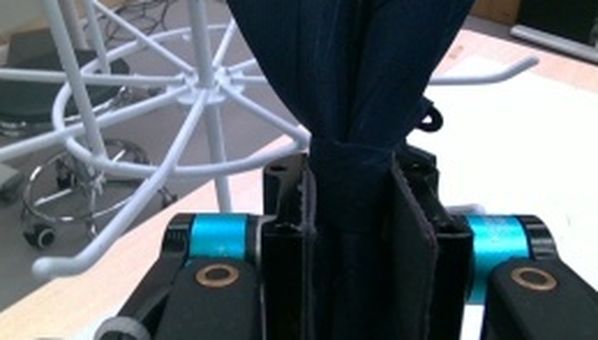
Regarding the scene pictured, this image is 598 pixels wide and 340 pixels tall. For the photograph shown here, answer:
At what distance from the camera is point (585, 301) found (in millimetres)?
65

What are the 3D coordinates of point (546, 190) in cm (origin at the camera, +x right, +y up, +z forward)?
(20.9, -1.8, 42.3)

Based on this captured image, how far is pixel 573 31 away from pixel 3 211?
82.12 inches

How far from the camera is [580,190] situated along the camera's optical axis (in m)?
0.421

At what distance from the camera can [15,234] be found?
1297 mm

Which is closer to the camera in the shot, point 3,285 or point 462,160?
point 462,160

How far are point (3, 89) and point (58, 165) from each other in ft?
1.258

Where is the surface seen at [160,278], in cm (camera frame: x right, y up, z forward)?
(-2.2, -1.7, 7.9)

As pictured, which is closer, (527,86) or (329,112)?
(329,112)

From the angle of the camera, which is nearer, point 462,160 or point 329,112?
point 329,112

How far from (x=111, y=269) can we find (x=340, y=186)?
35.4 cm

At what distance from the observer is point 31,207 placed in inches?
48.64

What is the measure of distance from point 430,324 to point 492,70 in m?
0.572

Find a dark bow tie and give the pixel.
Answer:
[352,70]

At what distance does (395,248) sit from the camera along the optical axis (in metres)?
0.091

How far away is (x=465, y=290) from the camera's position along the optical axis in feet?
0.253

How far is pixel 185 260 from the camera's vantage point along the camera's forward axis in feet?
0.281

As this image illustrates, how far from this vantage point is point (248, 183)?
1.501 ft
